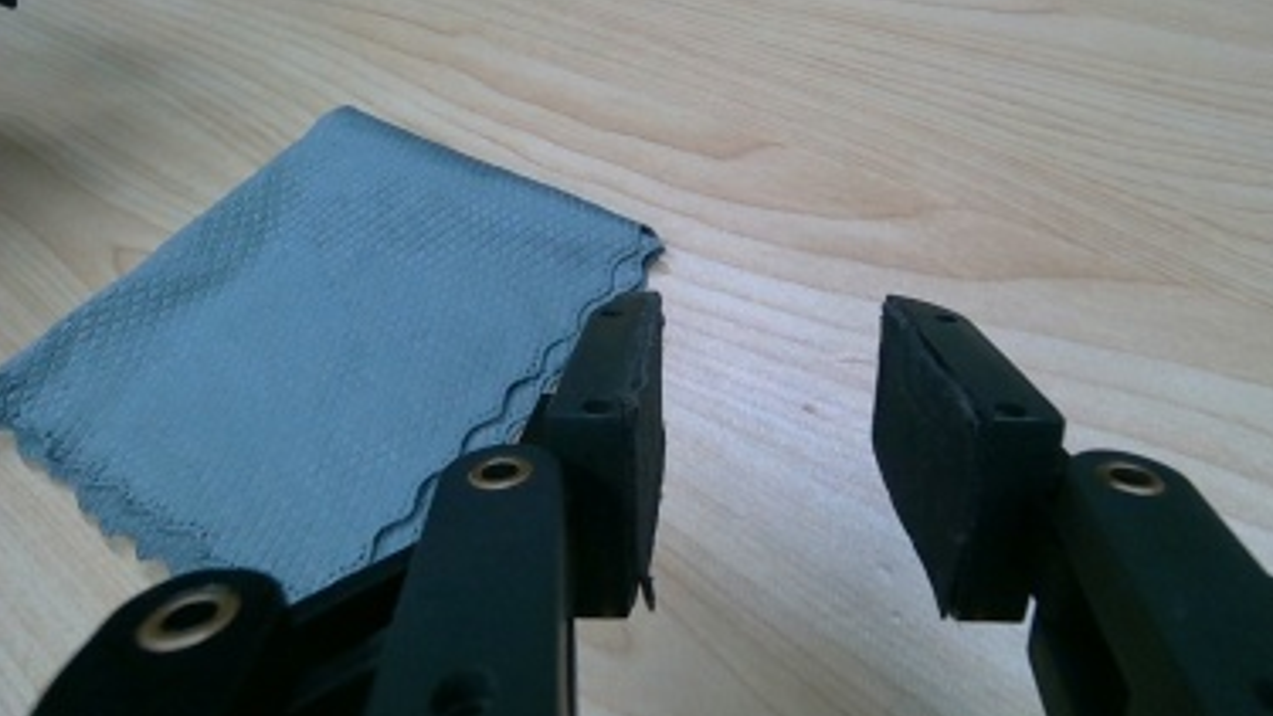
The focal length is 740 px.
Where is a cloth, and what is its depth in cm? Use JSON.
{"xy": [317, 334], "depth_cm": 18.8}
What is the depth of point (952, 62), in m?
0.226
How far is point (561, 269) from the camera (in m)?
0.188
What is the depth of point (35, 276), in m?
0.219
